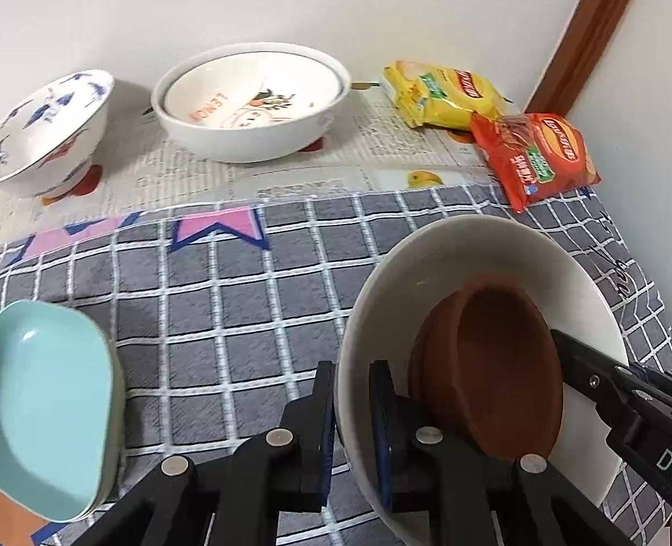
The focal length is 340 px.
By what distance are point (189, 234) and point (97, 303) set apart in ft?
0.32

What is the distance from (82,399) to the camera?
0.16 m

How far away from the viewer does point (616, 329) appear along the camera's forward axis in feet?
0.35

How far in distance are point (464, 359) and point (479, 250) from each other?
4.4cm

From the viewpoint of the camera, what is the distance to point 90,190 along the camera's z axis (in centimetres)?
27.8

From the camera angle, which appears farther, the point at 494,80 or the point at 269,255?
the point at 494,80

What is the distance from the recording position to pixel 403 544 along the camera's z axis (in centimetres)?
16.4

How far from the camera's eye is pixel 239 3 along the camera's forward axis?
0.29 meters

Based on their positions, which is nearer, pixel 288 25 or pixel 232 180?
pixel 232 180

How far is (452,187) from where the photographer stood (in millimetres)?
322

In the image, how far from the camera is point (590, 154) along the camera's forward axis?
18.59 inches

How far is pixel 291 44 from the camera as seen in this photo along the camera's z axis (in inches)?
13.27

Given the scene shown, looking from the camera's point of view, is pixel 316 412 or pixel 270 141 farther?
pixel 270 141

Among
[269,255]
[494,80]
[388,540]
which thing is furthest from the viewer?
[494,80]

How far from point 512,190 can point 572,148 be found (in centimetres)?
13.4

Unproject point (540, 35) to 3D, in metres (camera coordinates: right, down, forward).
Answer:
(0.342, -0.414, 0.398)

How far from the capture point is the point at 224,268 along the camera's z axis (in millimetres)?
250

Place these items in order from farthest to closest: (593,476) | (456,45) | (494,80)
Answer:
(494,80)
(456,45)
(593,476)

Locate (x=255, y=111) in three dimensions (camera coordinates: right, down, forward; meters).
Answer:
(-0.090, -0.179, 0.341)

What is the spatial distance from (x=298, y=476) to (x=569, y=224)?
1.356ft

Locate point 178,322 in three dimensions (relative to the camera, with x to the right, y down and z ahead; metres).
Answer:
(-0.113, 0.034, 0.225)

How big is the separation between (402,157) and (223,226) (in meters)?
0.20

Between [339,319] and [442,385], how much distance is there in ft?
0.51
